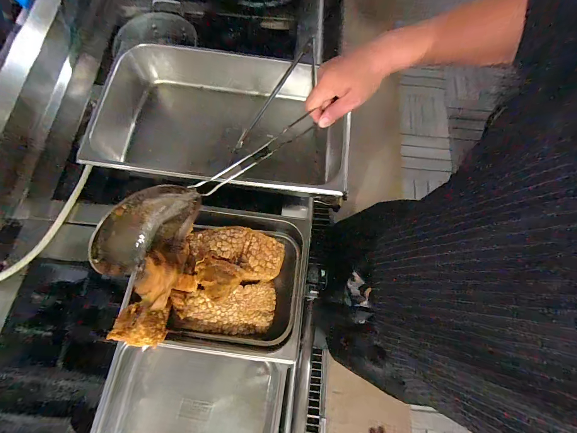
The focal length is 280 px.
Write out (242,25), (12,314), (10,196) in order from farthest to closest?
1. (242,25)
2. (10,196)
3. (12,314)

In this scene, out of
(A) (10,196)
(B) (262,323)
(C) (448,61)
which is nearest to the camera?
(C) (448,61)

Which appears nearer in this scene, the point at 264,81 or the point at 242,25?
the point at 264,81

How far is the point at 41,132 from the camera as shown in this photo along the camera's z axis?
759 millimetres

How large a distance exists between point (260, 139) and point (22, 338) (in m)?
0.670

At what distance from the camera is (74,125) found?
816 mm

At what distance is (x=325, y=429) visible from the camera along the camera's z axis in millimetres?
1216

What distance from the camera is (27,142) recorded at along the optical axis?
2.404 feet

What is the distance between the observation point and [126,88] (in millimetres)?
655

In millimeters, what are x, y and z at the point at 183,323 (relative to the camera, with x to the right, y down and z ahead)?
(-198, 201, 519)

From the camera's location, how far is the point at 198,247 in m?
0.542

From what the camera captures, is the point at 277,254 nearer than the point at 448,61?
No

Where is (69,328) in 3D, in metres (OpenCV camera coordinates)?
(-0.482, 0.246, 0.606)

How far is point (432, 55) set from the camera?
373mm

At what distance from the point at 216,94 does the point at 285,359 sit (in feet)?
2.095

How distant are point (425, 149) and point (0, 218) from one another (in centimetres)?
189.0

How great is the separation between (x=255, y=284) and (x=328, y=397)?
100.7cm

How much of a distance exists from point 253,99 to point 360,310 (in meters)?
0.572

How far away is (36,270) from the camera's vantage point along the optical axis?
0.608m

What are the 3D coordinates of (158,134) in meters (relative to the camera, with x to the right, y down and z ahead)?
(-0.316, -0.199, 0.670)

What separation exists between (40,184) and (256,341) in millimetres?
715

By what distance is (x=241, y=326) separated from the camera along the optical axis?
20.13 inches

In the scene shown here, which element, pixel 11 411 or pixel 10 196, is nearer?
pixel 11 411
